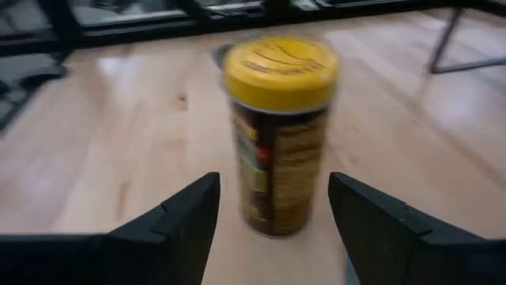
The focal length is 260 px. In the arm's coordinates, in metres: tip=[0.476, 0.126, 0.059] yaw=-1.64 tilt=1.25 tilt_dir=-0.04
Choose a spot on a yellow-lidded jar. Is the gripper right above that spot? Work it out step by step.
Yellow-lidded jar: at (281, 70)
Going straight down, the gripper lands at: (279, 263)
Error right in the picture ≈ 0.004 m
Error up in the picture ≈ 0.023 m
Picture right, in the arm's axes = (cos(yaw), sin(yaw)) = (cos(-1.64), sin(-1.64)) = (-0.069, -0.998)
Picture up, in the arm's axes = (-sin(yaw), cos(yaw)) = (0.998, -0.069)
Move = error right * picture right + error up * picture up = 0.004 * (-0.069, -0.998) + 0.023 * (0.998, -0.069) = (0.023, -0.006) m
New position = tip + move = (0.476, 0.126) + (0.023, -0.006) = (0.499, 0.120) m
Length of the move = sqrt(0.023^2 + (-0.006)^2) = 0.024 m
Lined up (within 0.02 m)? 0.024 >= 0.02, so no
